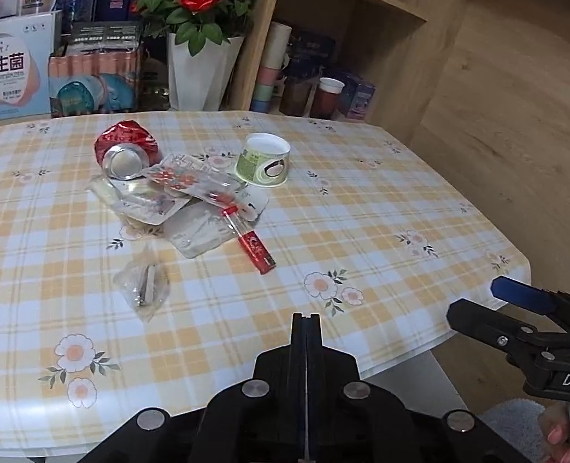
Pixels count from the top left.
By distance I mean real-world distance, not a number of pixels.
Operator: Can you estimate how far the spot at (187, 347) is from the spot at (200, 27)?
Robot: 54.7 centimeters
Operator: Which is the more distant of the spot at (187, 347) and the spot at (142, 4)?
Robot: the spot at (142, 4)
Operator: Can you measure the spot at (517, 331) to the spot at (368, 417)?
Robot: 11.8 centimeters
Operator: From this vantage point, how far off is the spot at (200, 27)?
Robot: 53.0 centimeters
